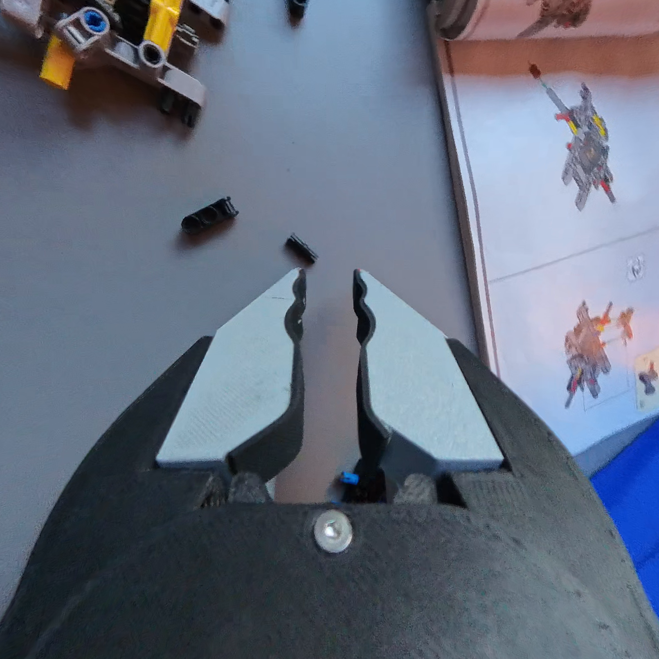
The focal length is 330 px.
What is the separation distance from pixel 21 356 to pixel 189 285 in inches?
2.62

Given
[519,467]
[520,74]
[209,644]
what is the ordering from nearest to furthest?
1. [209,644]
2. [519,467]
3. [520,74]

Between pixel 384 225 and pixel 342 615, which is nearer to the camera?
pixel 342 615

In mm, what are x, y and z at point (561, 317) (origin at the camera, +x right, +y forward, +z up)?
(143, 201, 9)

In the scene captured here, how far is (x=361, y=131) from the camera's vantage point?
149 mm

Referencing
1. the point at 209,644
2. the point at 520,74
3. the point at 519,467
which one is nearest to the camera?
the point at 209,644

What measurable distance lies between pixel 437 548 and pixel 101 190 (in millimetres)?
155

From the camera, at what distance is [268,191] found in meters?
0.143

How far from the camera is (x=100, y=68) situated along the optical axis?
0.117 m

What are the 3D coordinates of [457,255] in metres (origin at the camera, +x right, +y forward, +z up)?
(0.071, 0.178, 0.042)

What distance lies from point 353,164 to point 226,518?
0.489 ft

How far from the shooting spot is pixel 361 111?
147 millimetres

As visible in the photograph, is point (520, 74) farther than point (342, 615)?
Yes

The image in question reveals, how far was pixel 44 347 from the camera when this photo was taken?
5.17 inches

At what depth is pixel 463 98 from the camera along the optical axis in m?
0.156

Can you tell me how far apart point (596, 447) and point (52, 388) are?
323 millimetres

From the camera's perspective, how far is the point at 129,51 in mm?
108

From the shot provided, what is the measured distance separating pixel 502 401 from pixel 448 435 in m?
0.018

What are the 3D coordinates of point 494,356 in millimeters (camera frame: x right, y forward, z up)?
(96, 191, -14)

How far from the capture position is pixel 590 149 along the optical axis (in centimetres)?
18.3

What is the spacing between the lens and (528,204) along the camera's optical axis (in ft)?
0.585

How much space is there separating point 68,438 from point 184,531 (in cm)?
12.4
